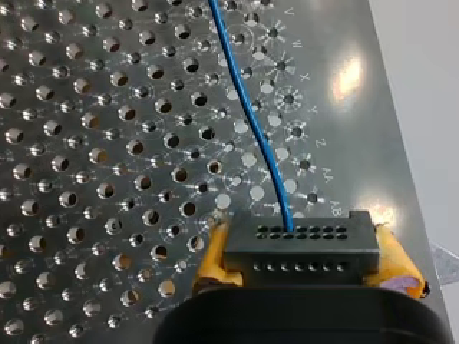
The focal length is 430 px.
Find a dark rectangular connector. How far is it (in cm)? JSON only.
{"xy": [323, 254], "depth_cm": 11.4}
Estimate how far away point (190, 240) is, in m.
0.241
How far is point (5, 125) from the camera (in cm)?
23.4
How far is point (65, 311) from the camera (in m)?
0.231
